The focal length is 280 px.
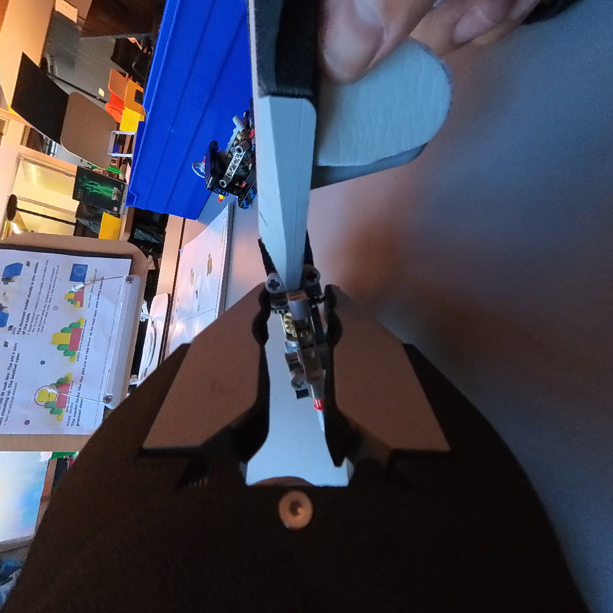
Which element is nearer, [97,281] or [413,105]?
[413,105]

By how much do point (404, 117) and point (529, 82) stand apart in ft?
0.229

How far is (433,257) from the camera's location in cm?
13.3

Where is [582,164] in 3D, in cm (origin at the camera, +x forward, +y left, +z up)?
(9.8, -9.2, 4.7)

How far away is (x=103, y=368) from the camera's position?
1.410 ft

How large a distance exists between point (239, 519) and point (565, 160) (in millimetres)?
145

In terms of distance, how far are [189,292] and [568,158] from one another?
416 millimetres

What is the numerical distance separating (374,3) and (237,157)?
0.233 metres

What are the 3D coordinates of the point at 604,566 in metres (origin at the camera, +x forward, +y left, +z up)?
(0.078, -0.082, -0.072)

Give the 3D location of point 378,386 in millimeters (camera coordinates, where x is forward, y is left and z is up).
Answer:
(78, -20, -23)

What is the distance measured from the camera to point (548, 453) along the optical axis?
0.298 feet

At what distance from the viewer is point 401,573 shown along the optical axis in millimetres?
42

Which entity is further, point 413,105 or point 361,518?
point 413,105

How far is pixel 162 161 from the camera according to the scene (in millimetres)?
368

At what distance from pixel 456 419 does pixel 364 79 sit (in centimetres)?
9.6

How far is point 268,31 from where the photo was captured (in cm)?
6.7

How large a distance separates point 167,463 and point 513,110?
0.171m

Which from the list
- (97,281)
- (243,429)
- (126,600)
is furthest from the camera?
(97,281)

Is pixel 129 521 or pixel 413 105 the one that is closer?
pixel 129 521

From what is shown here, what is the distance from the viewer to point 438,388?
0.078 m

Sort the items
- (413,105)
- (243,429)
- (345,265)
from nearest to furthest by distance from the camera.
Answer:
1. (243,429)
2. (413,105)
3. (345,265)

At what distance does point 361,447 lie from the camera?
0.067 meters

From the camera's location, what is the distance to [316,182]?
0.099 m
